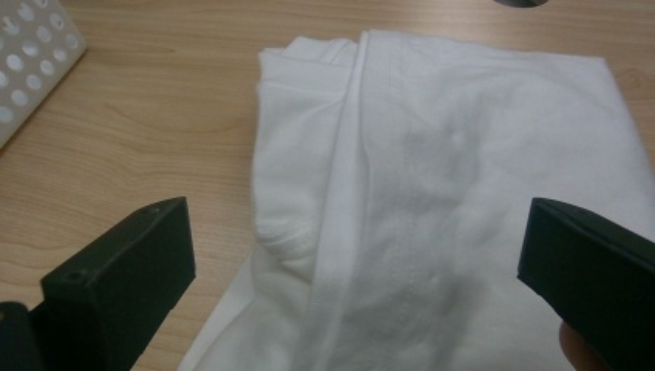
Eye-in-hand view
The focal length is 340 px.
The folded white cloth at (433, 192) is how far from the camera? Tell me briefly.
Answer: It's roughly 123 mm from the lens.
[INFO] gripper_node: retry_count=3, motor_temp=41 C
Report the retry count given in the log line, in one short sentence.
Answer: The retry count is 3.
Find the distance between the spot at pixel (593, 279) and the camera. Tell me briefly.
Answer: Looks like 67 mm.
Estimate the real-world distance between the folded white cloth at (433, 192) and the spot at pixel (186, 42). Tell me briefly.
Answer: 223 mm
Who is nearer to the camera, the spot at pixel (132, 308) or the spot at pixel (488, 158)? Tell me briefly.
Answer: The spot at pixel (132, 308), by the look of it.
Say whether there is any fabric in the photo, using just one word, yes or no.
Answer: Yes
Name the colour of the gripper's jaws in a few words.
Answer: Very dark green or black
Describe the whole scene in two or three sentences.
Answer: A folded piece of white fabric lies on a light wood-grain surface, between the two dark jaws of a gripper. Part of a pale object with round holes is visible in the upper left corner.
